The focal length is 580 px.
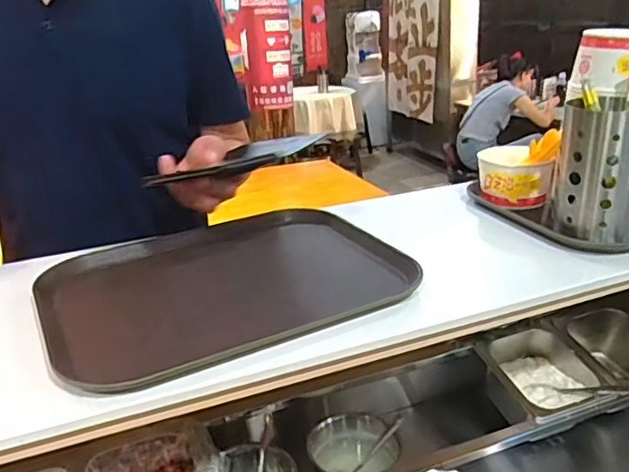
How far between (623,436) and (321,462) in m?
0.574

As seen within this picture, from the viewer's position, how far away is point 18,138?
849mm

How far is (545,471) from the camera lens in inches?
40.36

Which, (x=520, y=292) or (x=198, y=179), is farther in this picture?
(x=520, y=292)

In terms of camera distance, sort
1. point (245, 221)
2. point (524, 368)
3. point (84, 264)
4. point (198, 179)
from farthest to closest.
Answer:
point (524, 368) → point (245, 221) → point (84, 264) → point (198, 179)

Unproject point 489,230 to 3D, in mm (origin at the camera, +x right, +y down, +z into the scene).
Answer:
(247, -8, 827)

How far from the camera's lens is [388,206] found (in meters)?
1.033

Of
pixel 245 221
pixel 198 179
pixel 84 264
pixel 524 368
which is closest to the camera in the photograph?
pixel 198 179

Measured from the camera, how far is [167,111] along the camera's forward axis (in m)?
0.911

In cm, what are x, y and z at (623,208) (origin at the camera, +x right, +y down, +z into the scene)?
(38.6, -3.5, 73.3)

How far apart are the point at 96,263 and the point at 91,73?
0.954 ft

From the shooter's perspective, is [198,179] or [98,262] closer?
[198,179]

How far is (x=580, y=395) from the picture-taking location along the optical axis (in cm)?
95.5

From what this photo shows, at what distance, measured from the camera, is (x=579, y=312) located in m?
1.148

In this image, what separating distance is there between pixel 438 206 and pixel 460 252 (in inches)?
4.96

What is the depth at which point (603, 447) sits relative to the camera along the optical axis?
41.65 inches

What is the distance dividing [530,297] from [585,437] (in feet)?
1.393

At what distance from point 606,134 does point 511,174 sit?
16.7 centimetres

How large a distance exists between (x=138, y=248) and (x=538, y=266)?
0.529 metres

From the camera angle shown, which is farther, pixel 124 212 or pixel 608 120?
pixel 124 212

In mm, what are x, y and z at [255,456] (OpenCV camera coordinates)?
(-85, 318, 845)

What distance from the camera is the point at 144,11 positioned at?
86.4cm

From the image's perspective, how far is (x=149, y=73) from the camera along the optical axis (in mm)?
873
